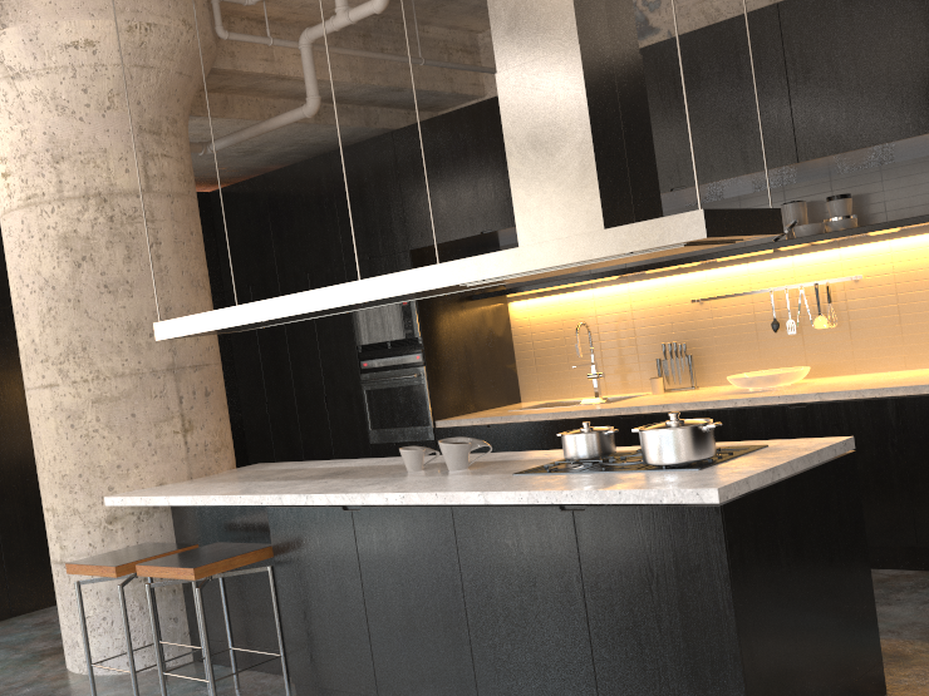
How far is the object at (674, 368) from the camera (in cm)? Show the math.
Opposite edges: (676, 341), (676, 388)
Real size ≈ 31.1 cm
Apparent size = 388 − 341 = 47 px
Focal length ≈ 1110 px
Distance from the camera = focal length × real size / apparent size = 1110 × 31.1 / 47 = 734.5 cm
